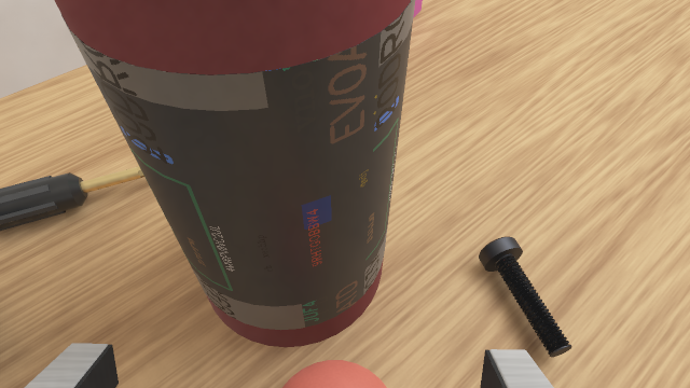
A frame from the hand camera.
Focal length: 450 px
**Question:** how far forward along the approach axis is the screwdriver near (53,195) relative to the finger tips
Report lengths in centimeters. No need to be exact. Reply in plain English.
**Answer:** For the fingertips to be even with the screwdriver near (53,195), the arm must advance 8 centimeters.

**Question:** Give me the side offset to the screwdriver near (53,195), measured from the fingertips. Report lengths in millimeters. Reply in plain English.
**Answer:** The TCP must translate sideways to align with the screwdriver near (53,195), by 105 millimeters to the left.

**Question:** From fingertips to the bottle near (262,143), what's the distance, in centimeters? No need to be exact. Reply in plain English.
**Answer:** The gap between the jaw tips and the bottle near (262,143) is about 6 centimeters.

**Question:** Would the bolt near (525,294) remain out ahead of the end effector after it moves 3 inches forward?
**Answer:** Nope

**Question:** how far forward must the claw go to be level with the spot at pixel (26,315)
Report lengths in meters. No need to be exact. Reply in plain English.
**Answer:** Depth-wise, along the approach, the spot at pixel (26,315) lies in front of the fingers by 0.05 meters.

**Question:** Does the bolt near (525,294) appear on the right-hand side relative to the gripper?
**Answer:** Yep

